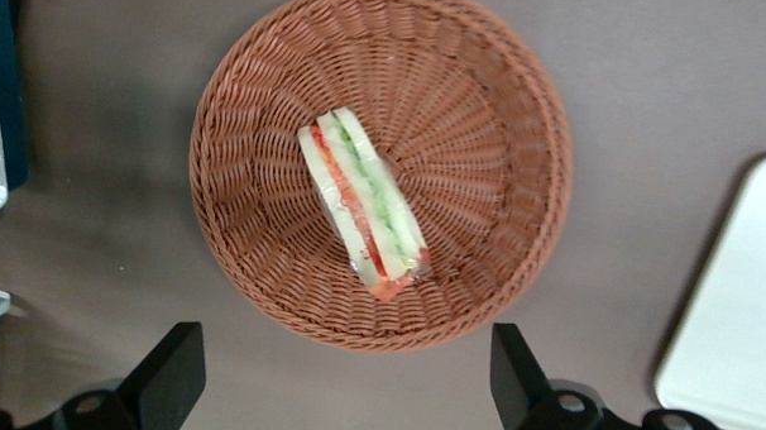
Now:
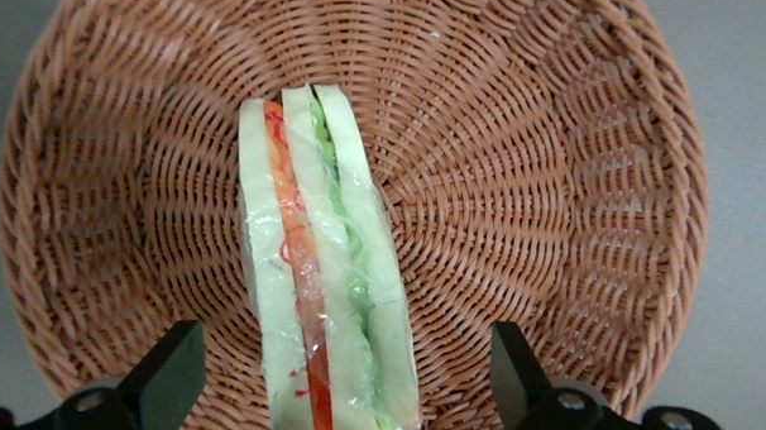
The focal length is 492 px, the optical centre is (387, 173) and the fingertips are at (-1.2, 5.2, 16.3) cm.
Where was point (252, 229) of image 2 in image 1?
[324, 196]
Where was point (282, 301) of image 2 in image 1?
[348, 223]
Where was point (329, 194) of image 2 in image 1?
[356, 168]
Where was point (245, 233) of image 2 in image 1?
[322, 199]
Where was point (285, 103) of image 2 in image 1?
[320, 125]
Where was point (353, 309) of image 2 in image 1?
[380, 218]
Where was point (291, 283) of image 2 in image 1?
[350, 215]
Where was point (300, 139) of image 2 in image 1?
[334, 143]
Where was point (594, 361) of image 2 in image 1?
[510, 259]
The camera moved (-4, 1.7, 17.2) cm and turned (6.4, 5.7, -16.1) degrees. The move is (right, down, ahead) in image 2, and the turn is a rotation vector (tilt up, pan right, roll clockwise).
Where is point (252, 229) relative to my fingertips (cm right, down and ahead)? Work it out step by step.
Match in image 1: (324, 196)
Lens distortion: small
Corrected for the turn = (324, 196) rotated by (-6.4, -5.7, 16.1) degrees = (261, 226)
Disparity in x = 261 - 252 = 9 px, too small to triangulate
Depth ≈ 17.8 cm
Right of the camera = (x - centre x) · depth / focal length = (252 - 387) · 17.8 / 492 = -4.9 cm
Down from the camera = (y - centre y) · depth / focal length = (229 - 173) · 17.8 / 492 = 2.0 cm
Offset = (right, down, depth) - fingertips = (-4.9, 2.0, 17.8) - (-1.2, 5.2, 16.3) = (-3.7, -3.2, 1.5) cm
Is that point where the fingertips would close? no
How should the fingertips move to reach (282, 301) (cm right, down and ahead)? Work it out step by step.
Match in image 1: (348, 223)
Lens distortion: small
Corrected for the turn = (348, 223) rotated by (-6.4, -5.7, 16.1) degrees = (277, 260)
Disparity in y = 260 - 301 = -41 px
Pixels from centre = 260 - 173 = 87 px
Depth = (focal length · move down - pixels from centre · move ahead) / disparity = (492 · 1.7 - 87 · 17.2) / (-41) = (836.4 - 1496.4) / (-41) = -660 / (-41) = 16.1 cm
Right of the camera = (x - centre x) · depth / focal length = (282 - 387) · 16.1 / 492 = -3.4 cm
Down from the camera = (y - centre y) · depth / focal length = (301 - 173) · 16.1 / 492 = 4.2 cm
Offset = (right, down, depth) - fingertips = (-3.4, 4.2, 16.1) - (-1.2, 5.2, 16.3) = (-2.2, -1.0, -0.2) cm
Is that point where the fingertips would close? maybe
